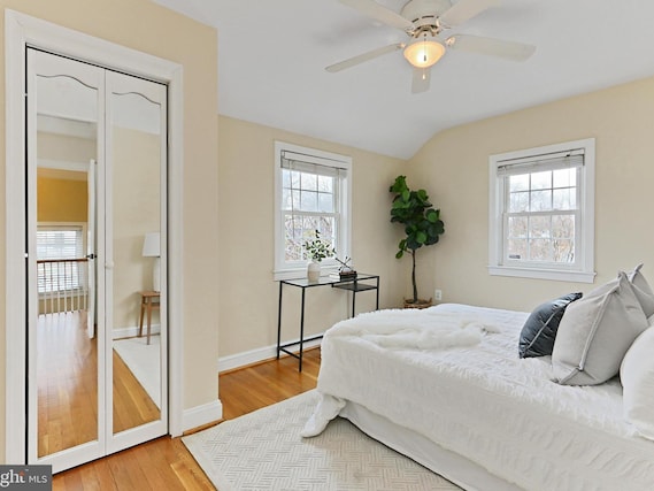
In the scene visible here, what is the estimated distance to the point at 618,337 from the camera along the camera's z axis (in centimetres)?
144

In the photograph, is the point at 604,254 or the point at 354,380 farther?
the point at 604,254

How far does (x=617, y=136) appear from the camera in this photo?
299 centimetres

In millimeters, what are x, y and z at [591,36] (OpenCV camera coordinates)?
(1871, -1478, 2403)

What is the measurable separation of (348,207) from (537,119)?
216 cm

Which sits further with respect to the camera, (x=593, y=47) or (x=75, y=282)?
(x=593, y=47)

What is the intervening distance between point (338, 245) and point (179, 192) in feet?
7.52

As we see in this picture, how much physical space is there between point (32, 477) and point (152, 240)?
1212 millimetres

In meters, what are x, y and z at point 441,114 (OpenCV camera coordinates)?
(1.27, -1.44, 3.81)

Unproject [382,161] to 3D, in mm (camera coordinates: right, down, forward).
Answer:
(713, -1073, 4460)

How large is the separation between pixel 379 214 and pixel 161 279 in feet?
9.71

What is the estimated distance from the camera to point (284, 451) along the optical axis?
199cm

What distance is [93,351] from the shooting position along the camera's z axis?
197 cm

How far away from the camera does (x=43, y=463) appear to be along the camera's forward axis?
1789 millimetres

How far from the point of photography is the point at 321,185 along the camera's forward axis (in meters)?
4.02

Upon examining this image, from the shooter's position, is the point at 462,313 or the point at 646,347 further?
the point at 462,313

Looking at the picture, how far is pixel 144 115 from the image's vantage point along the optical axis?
2.09 metres

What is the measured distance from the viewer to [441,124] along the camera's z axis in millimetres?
4095

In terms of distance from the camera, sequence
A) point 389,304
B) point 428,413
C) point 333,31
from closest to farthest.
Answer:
point 428,413
point 333,31
point 389,304

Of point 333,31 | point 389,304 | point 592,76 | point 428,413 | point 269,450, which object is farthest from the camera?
point 389,304

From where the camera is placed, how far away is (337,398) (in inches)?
86.1

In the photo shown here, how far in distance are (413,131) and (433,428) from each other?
3.41 meters

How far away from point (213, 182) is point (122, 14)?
1.00 meters
